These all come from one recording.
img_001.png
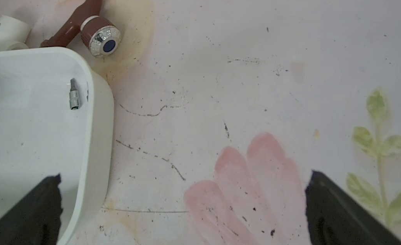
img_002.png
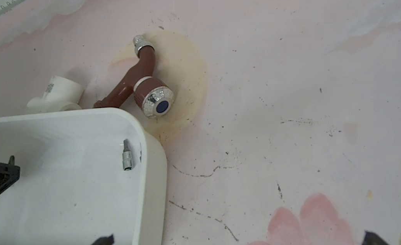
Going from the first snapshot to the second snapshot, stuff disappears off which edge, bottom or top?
Bottom.
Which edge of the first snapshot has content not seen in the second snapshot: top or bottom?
Bottom.
